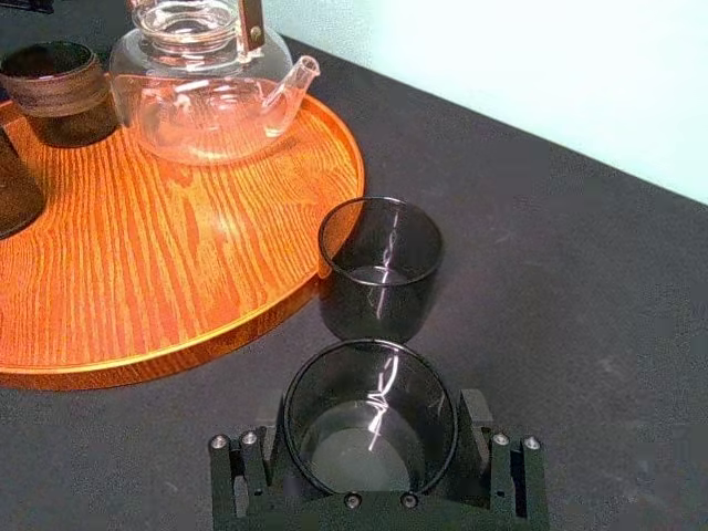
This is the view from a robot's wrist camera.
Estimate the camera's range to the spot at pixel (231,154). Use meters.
0.329 meters
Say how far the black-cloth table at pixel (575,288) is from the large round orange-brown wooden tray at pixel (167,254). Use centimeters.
26.4 centimeters
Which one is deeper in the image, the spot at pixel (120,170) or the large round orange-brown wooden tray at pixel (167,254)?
the spot at pixel (120,170)
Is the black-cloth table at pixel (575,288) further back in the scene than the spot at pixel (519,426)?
yep
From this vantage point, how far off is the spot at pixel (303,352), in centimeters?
24.0 centimeters
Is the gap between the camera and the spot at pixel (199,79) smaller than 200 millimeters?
nope
